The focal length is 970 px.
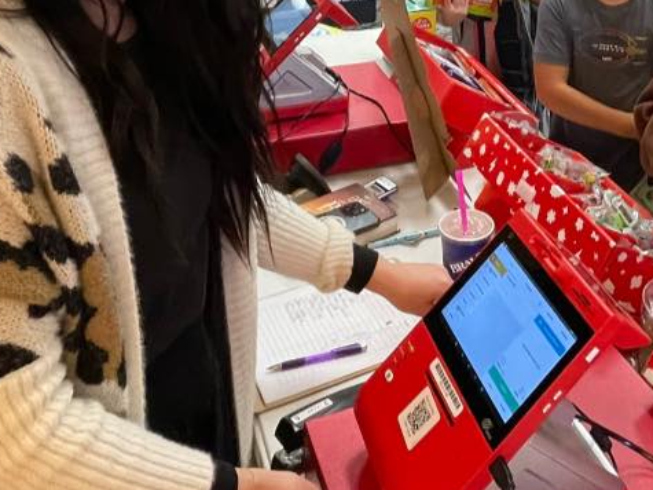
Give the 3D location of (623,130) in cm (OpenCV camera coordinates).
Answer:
(77, -30, 244)

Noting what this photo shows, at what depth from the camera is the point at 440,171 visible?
2.10m

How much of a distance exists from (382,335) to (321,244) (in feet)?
1.18

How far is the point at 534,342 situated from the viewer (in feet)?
3.44

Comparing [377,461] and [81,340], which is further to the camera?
[377,461]

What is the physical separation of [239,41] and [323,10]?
95 cm

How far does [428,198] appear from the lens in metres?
2.22

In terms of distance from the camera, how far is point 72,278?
1.00 meters

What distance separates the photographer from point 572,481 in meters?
1.15

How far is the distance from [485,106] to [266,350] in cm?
66

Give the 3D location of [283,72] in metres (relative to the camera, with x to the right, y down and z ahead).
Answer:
(-0.10, -0.44, 2.50)

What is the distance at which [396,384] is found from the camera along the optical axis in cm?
127

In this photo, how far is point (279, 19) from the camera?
4125 millimetres

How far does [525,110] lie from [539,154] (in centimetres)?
24

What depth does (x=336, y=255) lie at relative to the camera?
149 centimetres

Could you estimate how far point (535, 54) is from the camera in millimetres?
2680

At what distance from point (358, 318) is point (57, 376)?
906mm

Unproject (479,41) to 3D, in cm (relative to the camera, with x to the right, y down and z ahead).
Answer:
(55, -73, 343)

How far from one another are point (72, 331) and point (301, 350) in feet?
2.51
